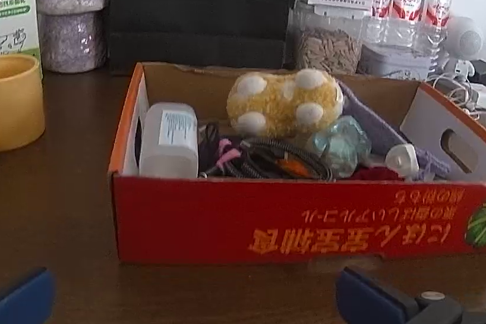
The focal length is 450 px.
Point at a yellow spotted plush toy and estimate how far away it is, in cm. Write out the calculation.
Location: (281, 103)
Endpoints: (226, 106), (342, 101)
Span in the image = sqrt((342 - 226)^2 + (106 - 101)^2) = 116 px
Physical span ≈ 10.1 cm
Depth = focal length * physical span / span in the image = 450 * 10.1 / 116 = 39.2 cm
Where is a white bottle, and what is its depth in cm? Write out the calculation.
Location: (171, 140)
Endpoints: (141, 140), (197, 140)
Span in the image = 197 - 141 = 56 px
Physical span ≈ 4.0 cm
Depth = focal length * physical span / span in the image = 450 * 4.0 / 56 = 32.1 cm
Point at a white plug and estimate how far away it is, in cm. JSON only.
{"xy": [404, 159], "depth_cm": 33.8}
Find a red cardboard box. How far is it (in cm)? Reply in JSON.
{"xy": [316, 225], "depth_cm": 27.8}
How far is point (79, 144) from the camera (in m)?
0.44
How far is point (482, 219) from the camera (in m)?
0.29
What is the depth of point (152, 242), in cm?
28.0
